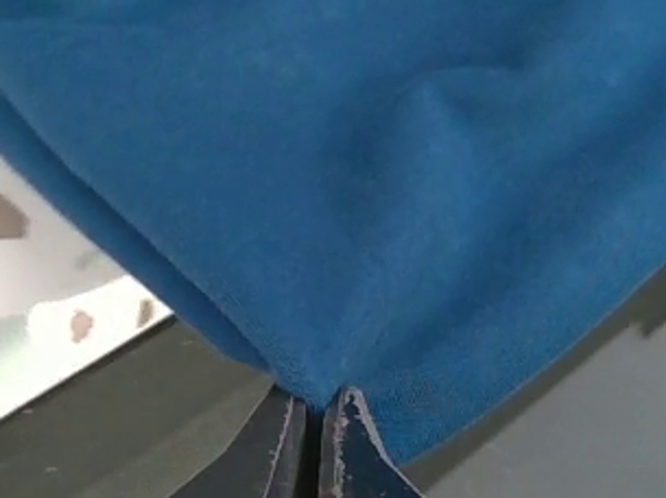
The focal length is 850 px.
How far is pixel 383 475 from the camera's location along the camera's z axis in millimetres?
101

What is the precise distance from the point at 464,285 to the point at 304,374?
38 mm

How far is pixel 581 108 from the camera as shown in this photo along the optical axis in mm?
178

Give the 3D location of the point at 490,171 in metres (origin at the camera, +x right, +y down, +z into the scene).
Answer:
(0.031, -0.015, 0.170)

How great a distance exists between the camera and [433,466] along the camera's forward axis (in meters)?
0.33

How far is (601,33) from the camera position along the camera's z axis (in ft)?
0.60

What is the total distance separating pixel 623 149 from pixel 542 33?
34 millimetres

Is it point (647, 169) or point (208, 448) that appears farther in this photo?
point (208, 448)

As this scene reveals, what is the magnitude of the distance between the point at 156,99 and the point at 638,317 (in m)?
0.26

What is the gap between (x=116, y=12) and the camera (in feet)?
0.73

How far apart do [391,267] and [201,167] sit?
0.151 feet

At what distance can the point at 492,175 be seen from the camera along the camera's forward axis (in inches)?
6.66

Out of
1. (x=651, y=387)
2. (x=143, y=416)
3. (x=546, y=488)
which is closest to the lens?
(x=143, y=416)

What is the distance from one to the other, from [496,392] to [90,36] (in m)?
0.13

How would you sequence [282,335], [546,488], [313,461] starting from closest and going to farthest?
[313,461]
[282,335]
[546,488]

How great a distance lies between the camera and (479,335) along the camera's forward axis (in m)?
0.16

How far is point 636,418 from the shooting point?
37.8cm

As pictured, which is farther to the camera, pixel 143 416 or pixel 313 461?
pixel 143 416

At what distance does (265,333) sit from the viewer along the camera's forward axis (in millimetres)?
147

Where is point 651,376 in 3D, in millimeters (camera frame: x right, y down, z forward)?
(145, 58, 381)

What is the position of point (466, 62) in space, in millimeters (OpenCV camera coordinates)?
(30, -42, 193)

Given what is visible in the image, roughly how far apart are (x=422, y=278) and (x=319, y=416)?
40mm
